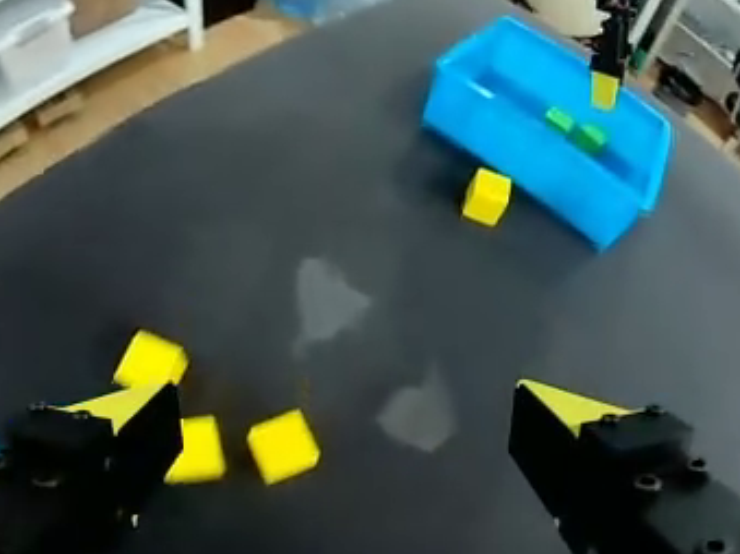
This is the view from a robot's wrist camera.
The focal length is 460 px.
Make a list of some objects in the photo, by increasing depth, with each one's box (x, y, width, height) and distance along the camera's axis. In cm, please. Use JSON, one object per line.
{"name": "yellow cube", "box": [166, 417, 59, 67], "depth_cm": 21.6}
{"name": "yellow cube", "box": [247, 410, 74, 76], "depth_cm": 22.8}
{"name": "yellow cube", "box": [114, 329, 74, 59], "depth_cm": 24.4}
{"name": "yellow cube", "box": [463, 168, 48, 59], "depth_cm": 35.7}
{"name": "green cube", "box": [572, 124, 37, 31], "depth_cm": 42.2}
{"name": "blue plastic bin", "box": [423, 17, 249, 234], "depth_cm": 48.2}

